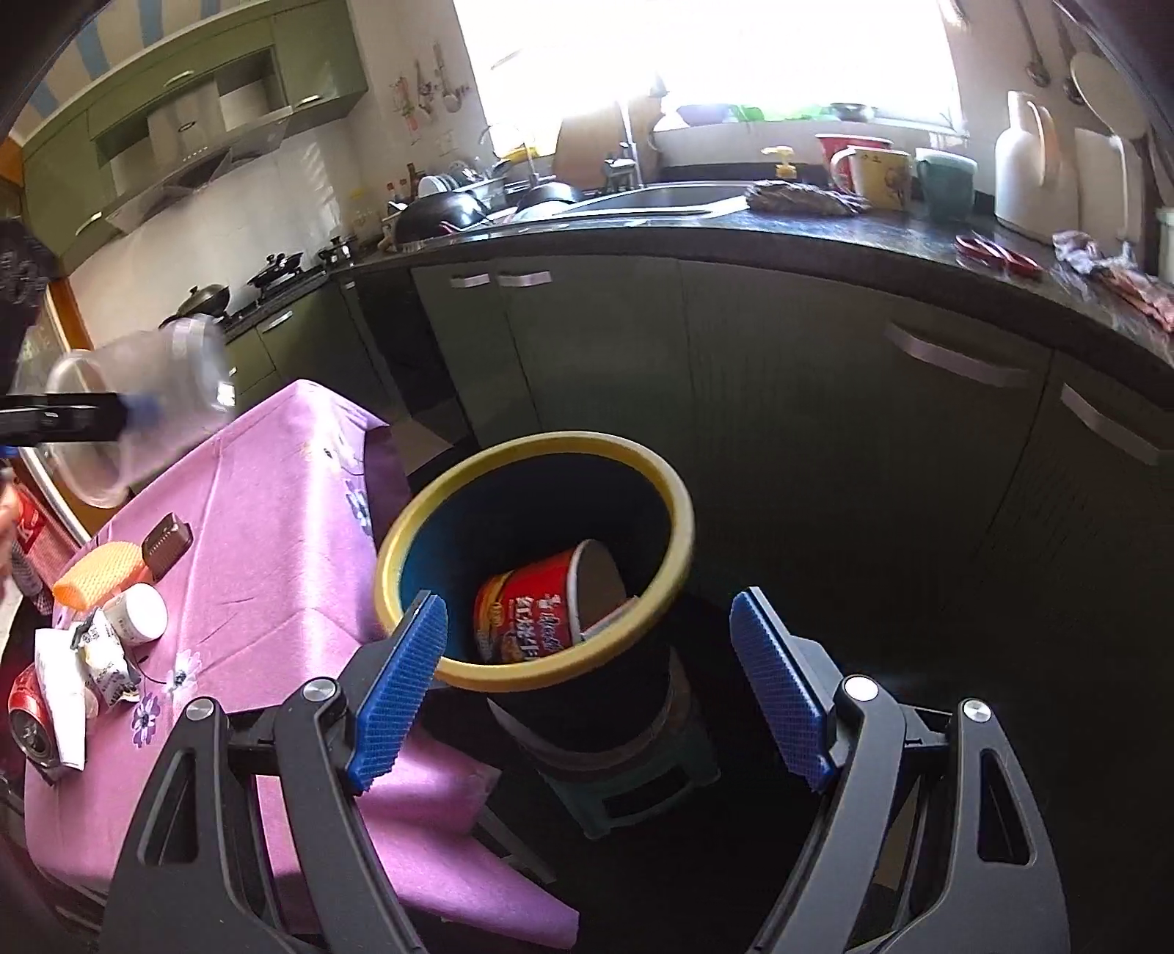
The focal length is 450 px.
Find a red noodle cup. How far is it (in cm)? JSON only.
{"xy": [536, 610], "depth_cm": 36.4}
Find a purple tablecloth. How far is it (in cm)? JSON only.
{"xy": [279, 514], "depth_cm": 33.6}
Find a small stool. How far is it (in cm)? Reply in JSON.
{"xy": [632, 778], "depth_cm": 50.1}
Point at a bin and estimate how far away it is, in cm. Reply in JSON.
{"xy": [536, 668], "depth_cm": 23.4}
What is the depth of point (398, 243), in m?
1.085
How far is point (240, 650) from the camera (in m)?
0.224
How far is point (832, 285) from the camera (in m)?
0.349
